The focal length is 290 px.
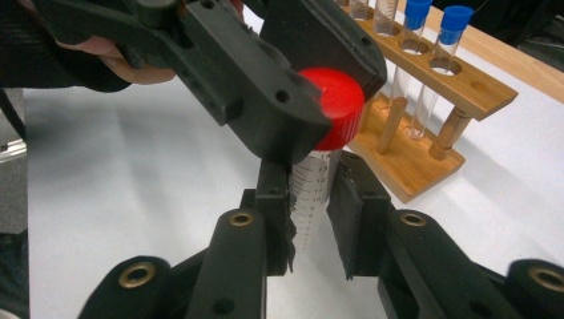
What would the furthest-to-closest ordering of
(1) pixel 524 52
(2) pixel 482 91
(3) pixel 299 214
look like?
(1) pixel 524 52, (2) pixel 482 91, (3) pixel 299 214

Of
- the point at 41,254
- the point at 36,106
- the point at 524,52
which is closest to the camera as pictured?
the point at 41,254

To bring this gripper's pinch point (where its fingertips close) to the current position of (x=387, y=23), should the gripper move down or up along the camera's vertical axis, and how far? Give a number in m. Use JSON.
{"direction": "up", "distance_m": 0.117}

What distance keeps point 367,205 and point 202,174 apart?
20.0 cm

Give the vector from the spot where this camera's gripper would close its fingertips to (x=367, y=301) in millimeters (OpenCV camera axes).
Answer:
(48, 85, 77)

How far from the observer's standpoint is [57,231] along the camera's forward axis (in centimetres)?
22.2

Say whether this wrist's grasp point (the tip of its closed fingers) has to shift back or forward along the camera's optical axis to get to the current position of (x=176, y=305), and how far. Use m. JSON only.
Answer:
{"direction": "back", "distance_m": 0.050}

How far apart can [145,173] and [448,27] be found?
258 millimetres

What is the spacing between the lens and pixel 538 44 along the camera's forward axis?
1.445m

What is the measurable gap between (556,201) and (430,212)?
0.106 m

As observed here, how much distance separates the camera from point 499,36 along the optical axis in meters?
1.300

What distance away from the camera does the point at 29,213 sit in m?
0.232

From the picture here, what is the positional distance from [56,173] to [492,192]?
0.378 metres

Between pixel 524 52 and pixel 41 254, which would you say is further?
pixel 524 52

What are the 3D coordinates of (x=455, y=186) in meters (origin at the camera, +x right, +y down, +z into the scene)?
(0.148, 0.023, 0.243)

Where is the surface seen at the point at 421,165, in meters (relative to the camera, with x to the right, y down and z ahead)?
(0.116, 0.004, 0.238)

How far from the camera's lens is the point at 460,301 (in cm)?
4.6

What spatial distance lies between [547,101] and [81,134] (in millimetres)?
486

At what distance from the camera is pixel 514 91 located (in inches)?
7.38

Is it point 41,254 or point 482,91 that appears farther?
point 41,254

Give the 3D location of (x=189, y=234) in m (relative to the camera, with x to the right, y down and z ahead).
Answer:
(-0.069, 0.057, 0.219)

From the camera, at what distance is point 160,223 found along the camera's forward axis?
0.225m

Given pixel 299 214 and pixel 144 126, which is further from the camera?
pixel 144 126

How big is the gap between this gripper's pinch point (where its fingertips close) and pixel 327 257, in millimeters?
116

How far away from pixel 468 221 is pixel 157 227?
242 millimetres

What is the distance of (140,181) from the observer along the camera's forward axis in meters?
0.249

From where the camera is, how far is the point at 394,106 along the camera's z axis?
207 millimetres
